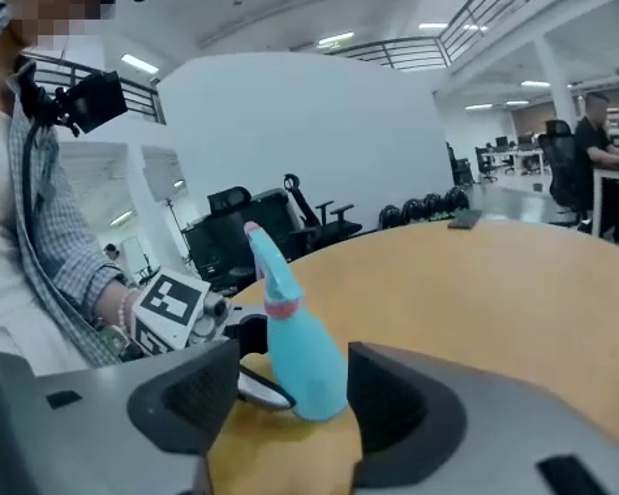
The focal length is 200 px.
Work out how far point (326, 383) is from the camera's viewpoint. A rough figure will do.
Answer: Roughly 0.16 m.
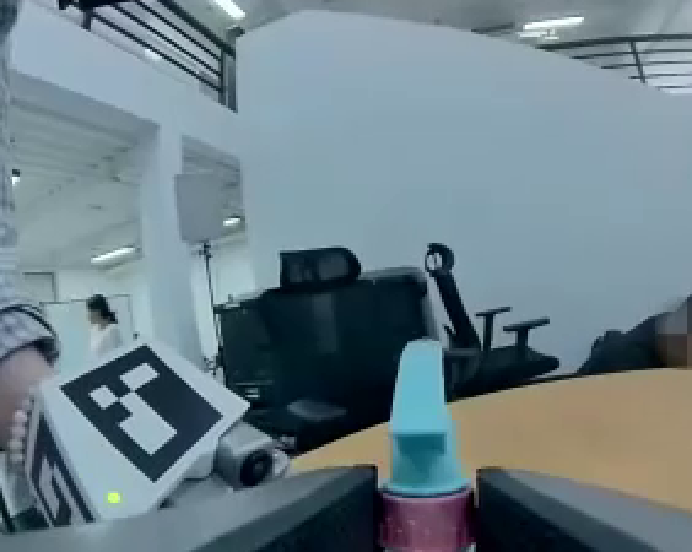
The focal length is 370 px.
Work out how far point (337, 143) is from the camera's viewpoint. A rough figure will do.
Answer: Roughly 2.94 m.
